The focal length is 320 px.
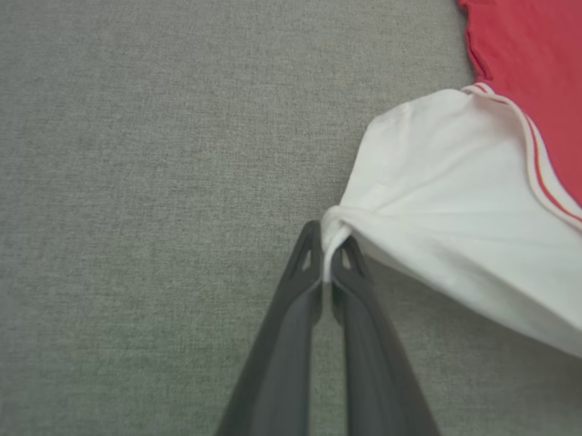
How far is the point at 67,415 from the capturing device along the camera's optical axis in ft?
0.375

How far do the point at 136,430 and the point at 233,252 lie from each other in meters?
0.071

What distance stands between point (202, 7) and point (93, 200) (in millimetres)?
137

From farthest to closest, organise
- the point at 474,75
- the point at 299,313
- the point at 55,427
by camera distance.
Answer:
the point at 474,75
the point at 55,427
the point at 299,313

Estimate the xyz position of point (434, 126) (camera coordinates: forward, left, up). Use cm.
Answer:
(14.6, -7.0, 4.4)

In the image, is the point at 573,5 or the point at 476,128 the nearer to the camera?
the point at 476,128

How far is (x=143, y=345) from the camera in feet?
0.403

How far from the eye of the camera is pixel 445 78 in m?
0.172

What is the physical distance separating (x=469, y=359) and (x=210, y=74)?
7.25 inches

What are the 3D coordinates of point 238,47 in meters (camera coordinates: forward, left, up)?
(0.178, 0.030, 0.098)

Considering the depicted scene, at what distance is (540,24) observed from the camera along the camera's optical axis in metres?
0.195

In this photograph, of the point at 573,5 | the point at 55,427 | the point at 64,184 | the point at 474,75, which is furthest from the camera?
the point at 573,5

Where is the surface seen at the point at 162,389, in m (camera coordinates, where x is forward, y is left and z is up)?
(0.118, 0.047, -0.063)

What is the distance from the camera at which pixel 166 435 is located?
11.4 centimetres

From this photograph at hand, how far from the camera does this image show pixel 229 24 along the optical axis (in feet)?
0.610

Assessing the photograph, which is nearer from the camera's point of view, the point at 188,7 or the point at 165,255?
the point at 165,255

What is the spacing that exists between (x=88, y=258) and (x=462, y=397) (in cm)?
16.0

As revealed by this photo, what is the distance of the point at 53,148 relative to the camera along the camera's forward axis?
149mm

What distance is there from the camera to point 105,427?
11.4cm

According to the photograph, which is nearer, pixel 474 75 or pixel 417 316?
pixel 417 316

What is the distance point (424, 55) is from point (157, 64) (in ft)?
0.503

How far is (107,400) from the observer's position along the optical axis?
0.117 m

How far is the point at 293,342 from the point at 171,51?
0.176 metres
